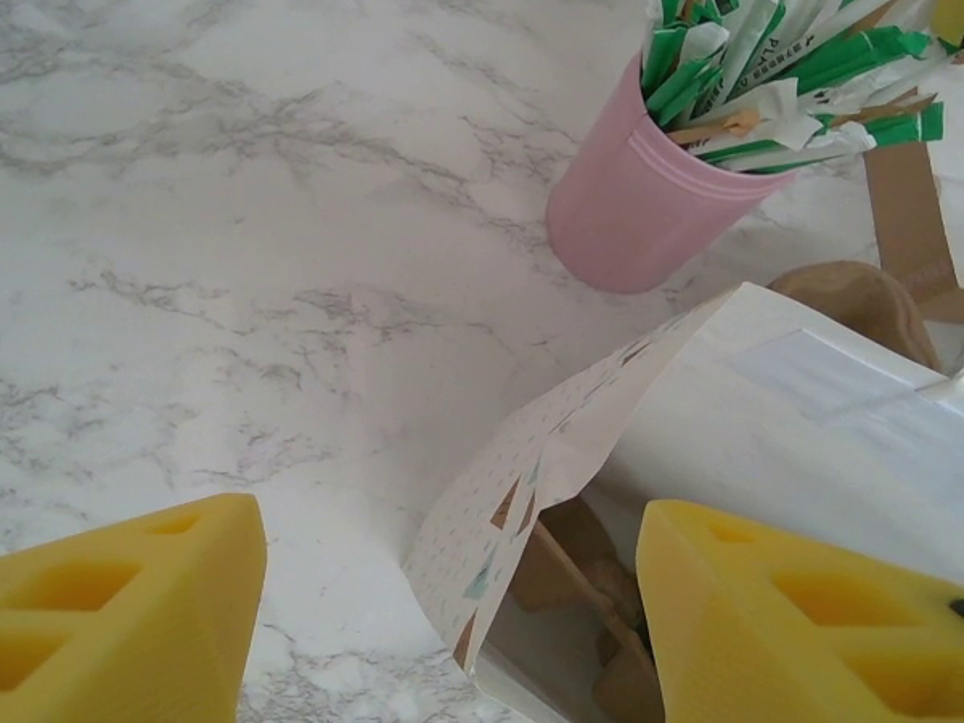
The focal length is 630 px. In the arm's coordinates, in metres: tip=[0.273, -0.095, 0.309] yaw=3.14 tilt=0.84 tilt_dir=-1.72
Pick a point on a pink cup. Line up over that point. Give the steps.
Pink cup: pixel (637, 208)
Where the gripper would land: (374, 536)
Error right in the image ≈ 0.132 m
Error up in the image ≈ 0.176 m
Image right, in the arm's axes = (cos(yaw), sin(yaw)) = (cos(3.14), sin(3.14)) = (-1.000, 0.002)
Image up, in the arm's axes = (-sin(yaw), cos(yaw)) = (-0.002, -1.000)
Move = error right · image right + error up · image up = 0.132 · (-1.000, 0.002) + 0.176 · (-0.002, -1.000) = (-0.132, -0.176) m
New position = tip + move = (0.273, -0.095) + (-0.132, -0.176) = (0.141, -0.271) m
Distance to move = √((-0.132)² + (-0.176)²) = 0.220 m
Lined up already (within 0.02 m)? 0.220 ≥ 0.02, so no
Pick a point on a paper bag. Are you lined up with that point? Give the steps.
Paper bag: pixel (759, 410)
Where the gripper would land: (374, 536)
Error right in the image ≈ 0.125 m
Error up in the image ≈ 0.044 m
Image right, in the arm's axes = (cos(yaw), sin(yaw)) = (cos(3.14), sin(3.14)) = (-1.000, 0.002)
Image up, in the arm's axes = (-sin(yaw), cos(yaw)) = (-0.002, -1.000)
Move = error right · image right + error up · image up = 0.125 · (-1.000, 0.002) + 0.044 · (-0.002, -1.000) = (-0.125, -0.044) m
New position = tip + move = (0.273, -0.095) + (-0.125, -0.044) = (0.148, -0.139) m
Distance to move = √((-0.125)² + (-0.044)²) = 0.133 m
Lined up (within 0.02 m)? 0.133 ≥ 0.02, so no
